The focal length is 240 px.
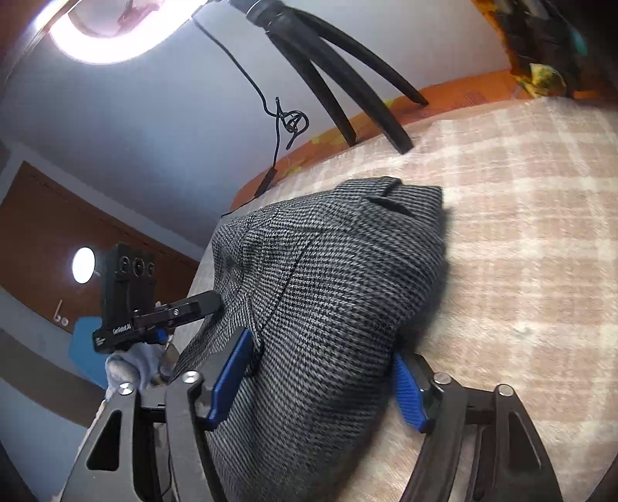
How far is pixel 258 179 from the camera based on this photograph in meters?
0.444

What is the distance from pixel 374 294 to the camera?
3.56 inches

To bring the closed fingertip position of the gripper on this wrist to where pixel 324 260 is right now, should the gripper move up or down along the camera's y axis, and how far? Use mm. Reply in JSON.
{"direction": "up", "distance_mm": 40}

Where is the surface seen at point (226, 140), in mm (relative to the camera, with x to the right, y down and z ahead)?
(-152, -228, 367)

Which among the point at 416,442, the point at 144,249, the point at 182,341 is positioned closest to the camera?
the point at 416,442

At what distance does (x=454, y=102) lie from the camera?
14.0cm

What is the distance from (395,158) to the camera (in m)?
0.165

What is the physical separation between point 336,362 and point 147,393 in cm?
7.4

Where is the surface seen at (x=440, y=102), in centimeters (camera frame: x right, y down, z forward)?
(11.6, -14.8, 15.3)

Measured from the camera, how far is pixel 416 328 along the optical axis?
4.02 inches

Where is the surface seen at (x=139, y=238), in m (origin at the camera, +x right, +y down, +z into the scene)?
(-1.136, -0.197, 1.283)

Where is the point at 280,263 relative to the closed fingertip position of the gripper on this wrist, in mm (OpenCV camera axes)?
(-18, -39, 4)

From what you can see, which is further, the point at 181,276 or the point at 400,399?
the point at 181,276

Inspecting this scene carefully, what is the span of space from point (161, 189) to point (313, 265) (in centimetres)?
90.1

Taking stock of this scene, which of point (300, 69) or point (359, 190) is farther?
point (300, 69)

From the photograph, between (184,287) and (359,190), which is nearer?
(359,190)

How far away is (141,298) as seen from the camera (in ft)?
0.722

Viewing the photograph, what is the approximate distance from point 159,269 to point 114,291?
144.2cm

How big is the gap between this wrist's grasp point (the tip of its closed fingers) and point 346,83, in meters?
0.173

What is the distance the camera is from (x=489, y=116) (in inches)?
4.27

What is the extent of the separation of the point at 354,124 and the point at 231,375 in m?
0.280

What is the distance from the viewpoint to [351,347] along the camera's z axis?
0.089m

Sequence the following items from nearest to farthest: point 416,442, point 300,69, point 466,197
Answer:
1. point 416,442
2. point 466,197
3. point 300,69

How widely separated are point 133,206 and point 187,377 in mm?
1553

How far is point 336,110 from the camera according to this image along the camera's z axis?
196 millimetres

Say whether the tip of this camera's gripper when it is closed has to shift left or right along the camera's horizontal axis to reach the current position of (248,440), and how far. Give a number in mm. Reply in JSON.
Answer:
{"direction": "left", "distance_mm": 32}

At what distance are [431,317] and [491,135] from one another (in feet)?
0.411
